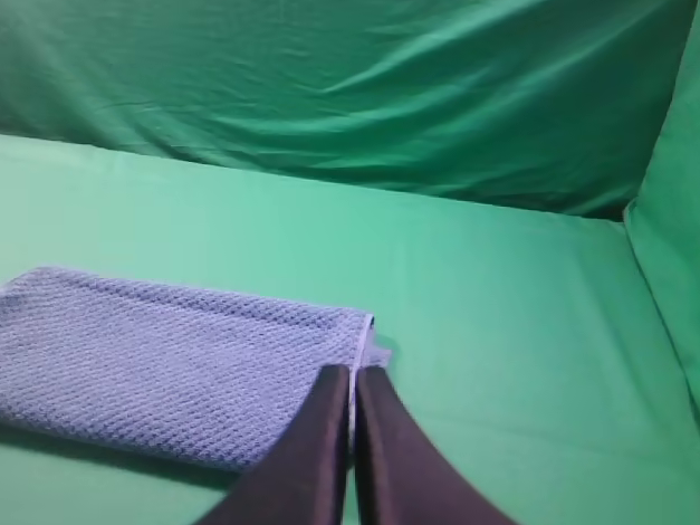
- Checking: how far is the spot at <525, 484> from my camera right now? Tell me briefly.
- Estimated at 47.3 cm.
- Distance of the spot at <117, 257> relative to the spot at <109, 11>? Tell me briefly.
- It's about 35.3 cm.
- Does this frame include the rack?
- No.
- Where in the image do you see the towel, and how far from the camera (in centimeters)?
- <161, 362>, 54.0 cm
